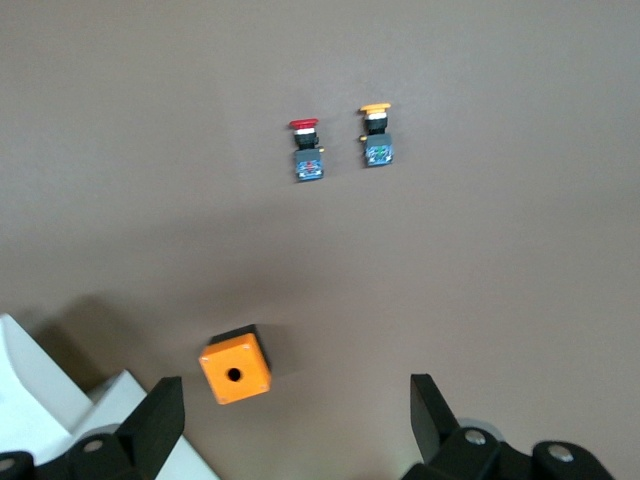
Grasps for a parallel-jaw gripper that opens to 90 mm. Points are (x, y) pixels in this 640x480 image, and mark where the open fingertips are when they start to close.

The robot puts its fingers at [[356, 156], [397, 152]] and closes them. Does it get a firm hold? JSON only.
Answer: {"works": true}

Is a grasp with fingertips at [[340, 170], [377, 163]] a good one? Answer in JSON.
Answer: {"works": false, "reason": "finger_hits_object"}

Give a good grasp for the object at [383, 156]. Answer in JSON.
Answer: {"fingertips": [[352, 138], [395, 132]]}

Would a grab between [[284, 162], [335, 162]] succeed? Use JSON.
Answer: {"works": true}

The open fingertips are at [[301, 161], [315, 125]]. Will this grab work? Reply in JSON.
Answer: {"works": false, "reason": "too_narrow"}

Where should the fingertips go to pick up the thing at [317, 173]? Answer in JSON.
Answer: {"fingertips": [[288, 152], [329, 147]]}

